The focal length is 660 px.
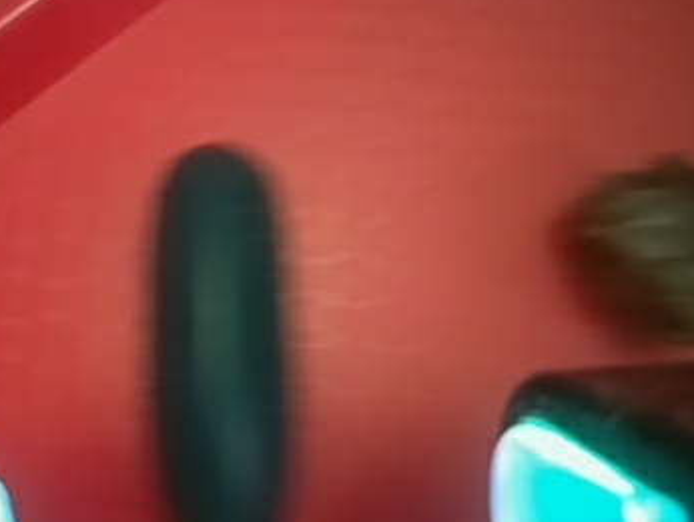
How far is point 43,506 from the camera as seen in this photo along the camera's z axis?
11.0 centimetres

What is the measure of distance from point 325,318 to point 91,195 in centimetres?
5.0

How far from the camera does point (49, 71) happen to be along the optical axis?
0.120 m

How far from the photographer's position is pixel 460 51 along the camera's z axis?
5.53 inches

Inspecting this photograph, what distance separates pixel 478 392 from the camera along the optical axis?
12.8cm

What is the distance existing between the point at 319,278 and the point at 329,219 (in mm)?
12

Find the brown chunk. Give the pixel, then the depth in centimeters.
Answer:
[686, 247], 11.5 centimeters

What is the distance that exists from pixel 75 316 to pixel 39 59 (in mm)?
49

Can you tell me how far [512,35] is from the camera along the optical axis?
0.469 feet

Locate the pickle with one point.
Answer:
(217,350)

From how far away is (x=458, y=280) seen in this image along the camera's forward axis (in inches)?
5.17

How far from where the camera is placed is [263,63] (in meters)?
0.131

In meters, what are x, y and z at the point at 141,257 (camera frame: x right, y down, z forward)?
(-0.038, 0.000, 0.119)

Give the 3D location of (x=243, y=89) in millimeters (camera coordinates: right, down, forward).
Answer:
(-20, -34, 130)

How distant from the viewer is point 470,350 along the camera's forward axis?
0.129 m

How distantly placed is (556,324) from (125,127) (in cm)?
9.1
